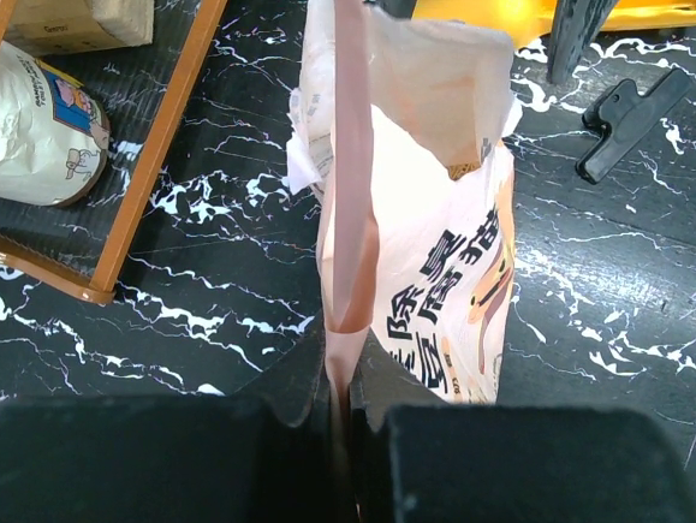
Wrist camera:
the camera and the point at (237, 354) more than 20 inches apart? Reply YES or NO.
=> NO.
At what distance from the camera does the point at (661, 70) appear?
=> 35.6 centimeters.
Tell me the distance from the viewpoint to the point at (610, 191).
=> 35.8 centimeters.
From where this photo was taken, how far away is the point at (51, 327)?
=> 44.8 centimeters.
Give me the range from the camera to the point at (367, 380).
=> 8.8 centimeters.
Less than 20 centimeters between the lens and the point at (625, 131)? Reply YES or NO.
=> NO.
